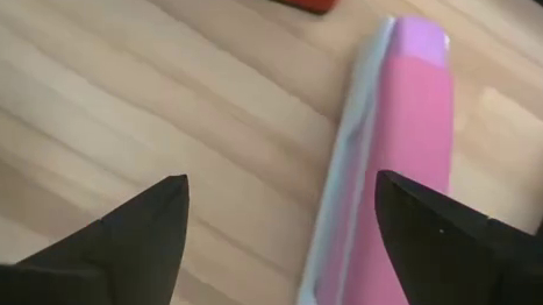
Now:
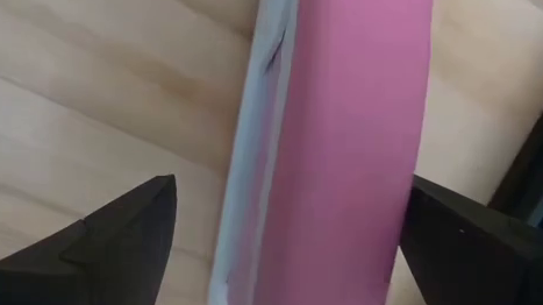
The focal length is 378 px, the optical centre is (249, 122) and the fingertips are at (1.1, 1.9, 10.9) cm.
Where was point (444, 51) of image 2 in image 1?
[473, 143]
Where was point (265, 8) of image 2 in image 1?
[349, 106]
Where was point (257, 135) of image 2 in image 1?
[341, 183]
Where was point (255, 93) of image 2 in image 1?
[342, 153]
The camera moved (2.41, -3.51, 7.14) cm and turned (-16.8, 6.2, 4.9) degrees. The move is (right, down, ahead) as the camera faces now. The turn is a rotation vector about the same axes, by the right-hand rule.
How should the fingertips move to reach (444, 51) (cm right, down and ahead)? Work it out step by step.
Same point in image 1: (473, 143)
Lens distortion: small
Without the rotation = (473, 143) rotated by (16.8, -6.2, -4.9) degrees = (423, 15)
Disparity in y = 15 - 51 = -36 px
Pixels from centre = 15 - 122 = -107 px
Depth = (focal length * move down - pixels from centre * move ahead) / disparity = (378 * (-3.51) - (-107) * 7.14) / (-36) = (-1326.78 - (-763.98)) / (-36) = -562.8 / (-36) = 15.6 cm
Right of the camera = (x - centre x) * depth / focal length = (444 - 249) * 15.6 / 378 = 8.0 cm
Down from the camera = (y - centre y) * depth / focal length = (51 - 122) * 15.6 / 378 = -2.9 cm
From the fingertips = (right, down, depth) - fingertips = (8.0, -2.9, 15.6) - (1.1, 1.9, 10.9) = (6.9, -4.8, 4.7) cm
Between the fingers? no
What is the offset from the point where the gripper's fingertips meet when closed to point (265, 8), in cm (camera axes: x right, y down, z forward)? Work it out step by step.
Same point in image 1: (349, 106)
Lens distortion: small
Without the rotation = (349, 106) rotated by (16.8, -6.2, -4.9) degrees = (304, -15)
Disparity in x = 304 - 265 = 39 px
Pixels from centre = 304 - 249 = 55 px
Depth = (focal length * move right - pixels from centre * move ahead) / disparity = (378 * 2.41 - 55 * 7.14) / 39 = (910.98 - 392.7) / 39 = 518.28 / 39 = 13.3 cm
Right of the camera = (x - centre x) * depth / focal length = (265 - 249) * 13.3 / 378 = 0.6 cm
Down from the camera = (y - centre y) * depth / focal length = (8 - 122) * 13.3 / 378 = -4.0 cm
From the fingertips = (right, down, depth) - fingertips = (0.6, -4.0, 13.3) - (1.1, 1.9, 10.9) = (-0.5, -5.9, 2.4) cm
Between the fingers? no
